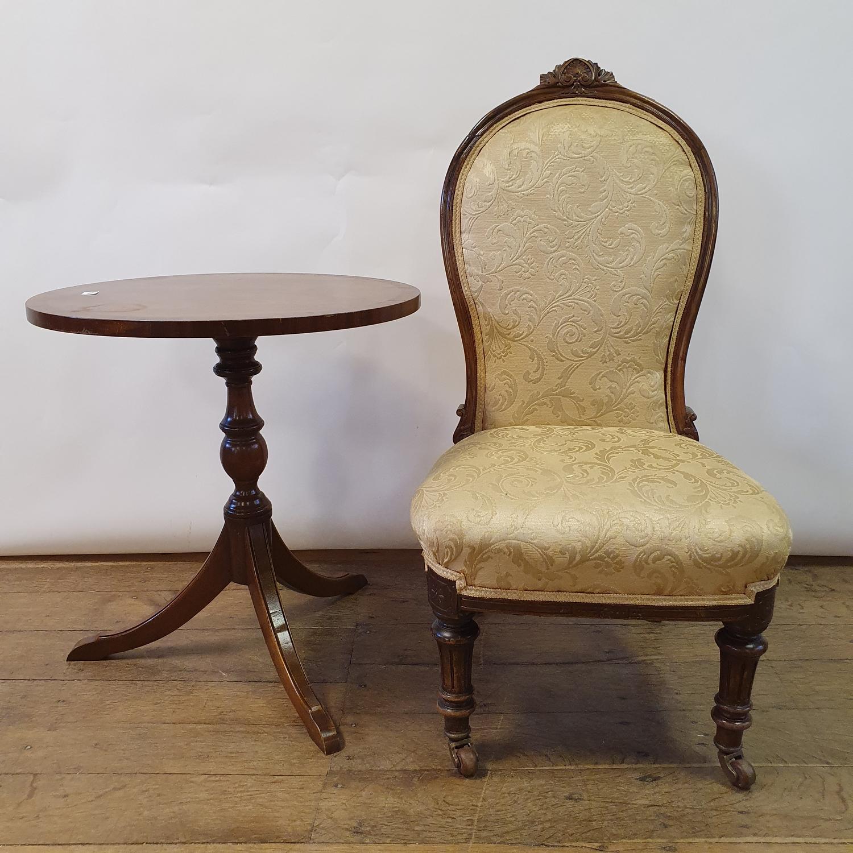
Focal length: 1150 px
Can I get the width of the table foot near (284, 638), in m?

0.04

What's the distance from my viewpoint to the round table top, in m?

1.47

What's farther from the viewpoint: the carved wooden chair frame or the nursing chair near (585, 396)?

nursing chair

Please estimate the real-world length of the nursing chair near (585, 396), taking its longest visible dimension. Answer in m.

1.06

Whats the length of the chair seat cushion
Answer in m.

0.46

